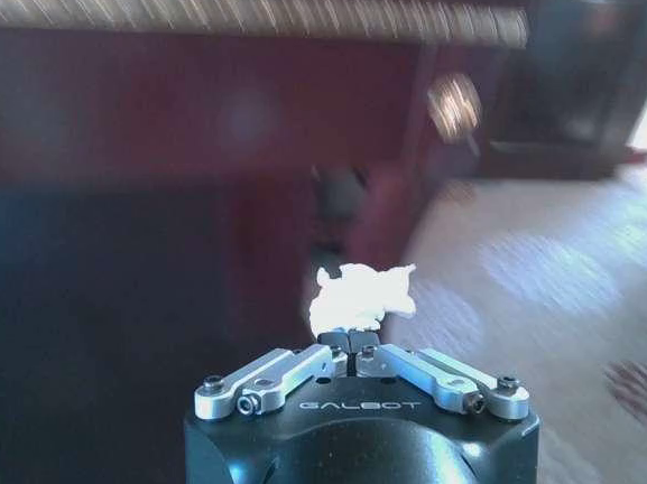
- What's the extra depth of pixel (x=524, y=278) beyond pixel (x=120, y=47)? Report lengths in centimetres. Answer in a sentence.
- Pixel (x=524, y=278) sits deeper in the scene than pixel (x=120, y=47), by 113.7 centimetres.
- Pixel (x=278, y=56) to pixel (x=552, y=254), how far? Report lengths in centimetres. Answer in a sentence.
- The actual distance between pixel (x=278, y=56) and pixel (x=552, y=254) is close to 149.7 centimetres.
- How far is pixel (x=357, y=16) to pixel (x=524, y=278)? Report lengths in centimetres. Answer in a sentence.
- The actual distance between pixel (x=357, y=16) and pixel (x=524, y=278) is close to 129.4 centimetres.
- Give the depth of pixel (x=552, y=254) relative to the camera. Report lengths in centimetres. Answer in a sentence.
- Pixel (x=552, y=254) lies at roughly 153.0 centimetres from the camera.
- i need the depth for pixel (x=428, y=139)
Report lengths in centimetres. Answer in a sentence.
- In camera coordinates, pixel (x=428, y=139) has a depth of 37.7 centimetres.
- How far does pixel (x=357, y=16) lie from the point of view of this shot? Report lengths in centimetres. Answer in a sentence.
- The distance between the lens and pixel (x=357, y=16) is 29.7 centimetres.
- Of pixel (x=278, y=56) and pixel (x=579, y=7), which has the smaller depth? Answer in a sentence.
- In this photo, of pixel (x=278, y=56) and pixel (x=579, y=7), the one closer to the camera is pixel (x=278, y=56).
